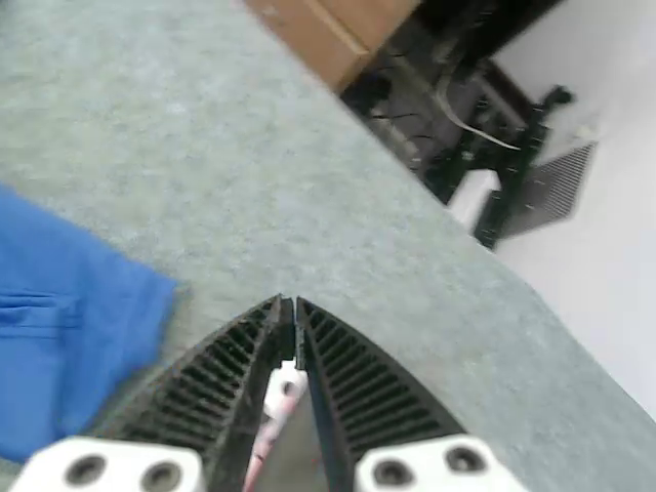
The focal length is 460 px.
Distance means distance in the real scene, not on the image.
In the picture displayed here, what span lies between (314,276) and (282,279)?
0.026m

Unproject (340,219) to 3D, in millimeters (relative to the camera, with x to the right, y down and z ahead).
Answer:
(15, -17, 380)

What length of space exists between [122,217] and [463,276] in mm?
286

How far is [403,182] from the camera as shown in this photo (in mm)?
418

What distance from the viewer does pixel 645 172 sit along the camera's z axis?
97.0 cm

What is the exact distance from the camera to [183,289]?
12.31 inches

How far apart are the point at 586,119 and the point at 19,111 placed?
138.7 cm

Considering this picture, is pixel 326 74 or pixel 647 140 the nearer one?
pixel 647 140

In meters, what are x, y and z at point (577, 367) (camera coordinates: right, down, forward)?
(0.245, 0.122, 0.450)

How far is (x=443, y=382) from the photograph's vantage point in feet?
1.247

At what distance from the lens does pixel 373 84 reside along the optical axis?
56.34 inches

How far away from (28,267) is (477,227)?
1.208 metres

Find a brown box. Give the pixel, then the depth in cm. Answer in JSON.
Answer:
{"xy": [328, 31], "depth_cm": 108.7}

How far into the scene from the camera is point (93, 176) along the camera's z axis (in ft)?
1.007

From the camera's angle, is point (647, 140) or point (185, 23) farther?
point (647, 140)

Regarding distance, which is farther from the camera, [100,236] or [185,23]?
[185,23]

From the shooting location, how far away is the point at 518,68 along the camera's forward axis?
4.624 feet

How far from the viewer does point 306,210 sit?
369 mm
